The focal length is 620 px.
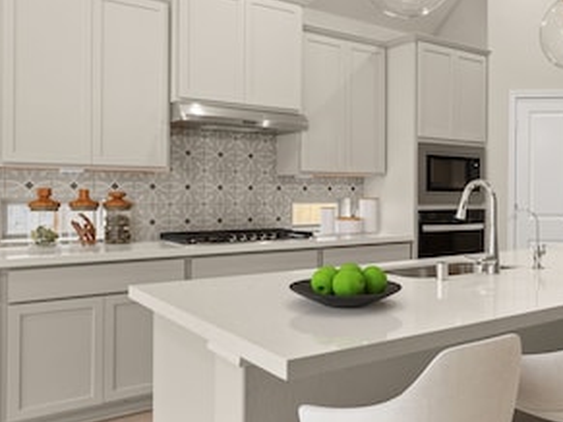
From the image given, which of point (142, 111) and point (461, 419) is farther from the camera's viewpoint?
point (142, 111)

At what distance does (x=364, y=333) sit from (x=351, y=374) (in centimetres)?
35

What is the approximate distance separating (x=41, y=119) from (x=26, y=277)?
87 cm

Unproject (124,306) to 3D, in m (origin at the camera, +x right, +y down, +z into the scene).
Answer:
(-0.81, 0.51, 3.48)

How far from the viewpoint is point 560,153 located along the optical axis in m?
4.85

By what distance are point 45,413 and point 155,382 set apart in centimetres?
140

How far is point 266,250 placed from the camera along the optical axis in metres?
3.84

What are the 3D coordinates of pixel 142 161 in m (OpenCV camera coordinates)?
(-0.80, -0.30, 3.81)

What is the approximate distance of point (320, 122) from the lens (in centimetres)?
450

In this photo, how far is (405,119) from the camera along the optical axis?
4651mm

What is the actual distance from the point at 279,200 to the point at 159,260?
1.35 metres

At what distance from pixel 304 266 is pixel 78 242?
1352 mm

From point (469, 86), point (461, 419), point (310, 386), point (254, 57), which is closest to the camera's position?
point (461, 419)

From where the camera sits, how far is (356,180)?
5.03 metres

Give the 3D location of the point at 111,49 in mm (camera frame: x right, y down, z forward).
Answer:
(-947, -927, 3682)

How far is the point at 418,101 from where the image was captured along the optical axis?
15.1 feet

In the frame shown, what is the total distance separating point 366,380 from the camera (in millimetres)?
1792

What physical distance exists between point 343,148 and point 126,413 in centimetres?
229

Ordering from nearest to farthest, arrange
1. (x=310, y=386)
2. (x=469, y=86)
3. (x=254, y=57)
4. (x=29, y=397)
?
(x=310, y=386), (x=29, y=397), (x=254, y=57), (x=469, y=86)

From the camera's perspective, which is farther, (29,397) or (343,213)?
(343,213)

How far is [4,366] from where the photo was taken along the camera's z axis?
3196mm

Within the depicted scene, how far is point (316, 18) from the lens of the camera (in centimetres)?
492

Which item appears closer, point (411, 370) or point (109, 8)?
point (411, 370)
